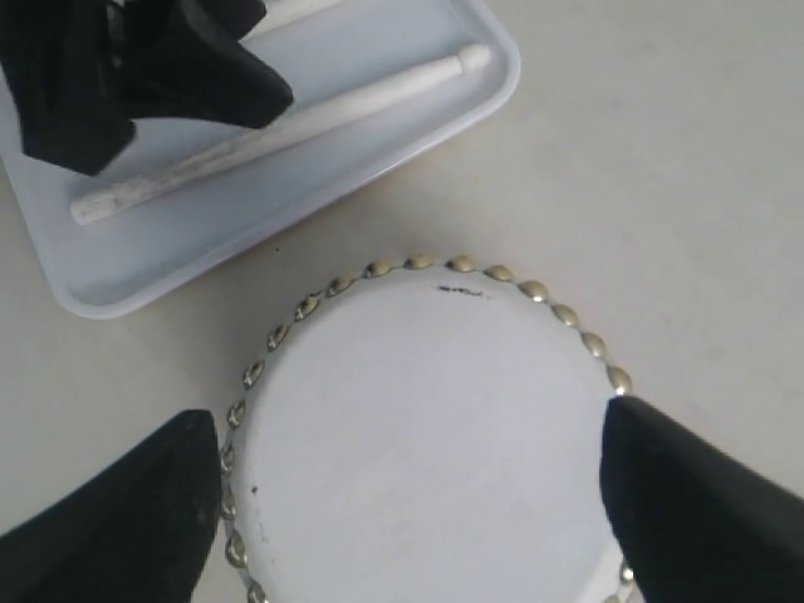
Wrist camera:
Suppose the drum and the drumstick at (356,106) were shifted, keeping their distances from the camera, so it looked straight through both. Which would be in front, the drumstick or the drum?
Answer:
The drum.
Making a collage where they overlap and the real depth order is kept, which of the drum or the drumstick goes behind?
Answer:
The drumstick.
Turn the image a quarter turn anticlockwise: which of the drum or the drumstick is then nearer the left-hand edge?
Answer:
The drumstick.
